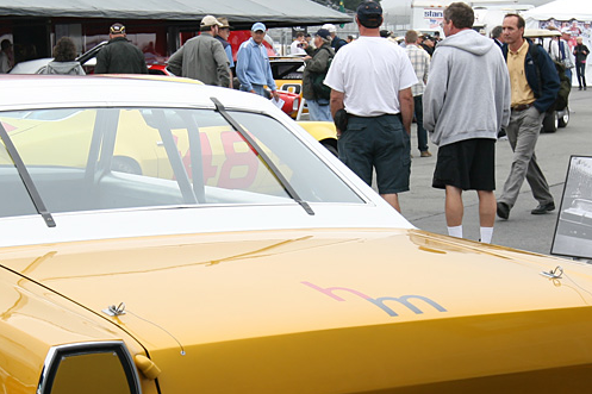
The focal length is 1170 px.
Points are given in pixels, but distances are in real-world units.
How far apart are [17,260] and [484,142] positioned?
554 cm

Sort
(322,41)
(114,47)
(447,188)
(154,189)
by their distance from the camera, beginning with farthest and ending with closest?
(322,41)
(114,47)
(447,188)
(154,189)

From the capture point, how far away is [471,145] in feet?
27.4

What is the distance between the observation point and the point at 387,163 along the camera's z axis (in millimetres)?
8445

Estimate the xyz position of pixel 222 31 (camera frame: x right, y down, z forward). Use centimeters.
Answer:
(-92, -206, 1472)

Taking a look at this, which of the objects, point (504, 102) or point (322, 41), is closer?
point (504, 102)

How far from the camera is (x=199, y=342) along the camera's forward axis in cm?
260

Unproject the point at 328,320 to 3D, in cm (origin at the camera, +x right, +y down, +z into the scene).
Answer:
(8, 29, 277)

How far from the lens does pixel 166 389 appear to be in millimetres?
2525

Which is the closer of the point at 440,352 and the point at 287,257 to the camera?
the point at 440,352

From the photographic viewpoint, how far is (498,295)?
3062mm

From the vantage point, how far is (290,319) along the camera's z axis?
276 cm

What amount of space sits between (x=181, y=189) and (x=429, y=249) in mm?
934

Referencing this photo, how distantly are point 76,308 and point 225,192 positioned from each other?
1.48 m

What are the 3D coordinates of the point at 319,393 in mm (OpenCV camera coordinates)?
(55, 453, 2699)

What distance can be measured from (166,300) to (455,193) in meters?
5.72

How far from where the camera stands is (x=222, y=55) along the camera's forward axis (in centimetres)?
1306

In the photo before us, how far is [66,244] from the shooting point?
11.5 feet

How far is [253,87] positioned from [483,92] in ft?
21.8

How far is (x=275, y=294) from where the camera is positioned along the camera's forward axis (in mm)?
2943

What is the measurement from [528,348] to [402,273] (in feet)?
1.47

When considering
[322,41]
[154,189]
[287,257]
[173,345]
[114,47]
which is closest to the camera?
[173,345]

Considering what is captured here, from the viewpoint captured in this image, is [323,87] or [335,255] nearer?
[335,255]
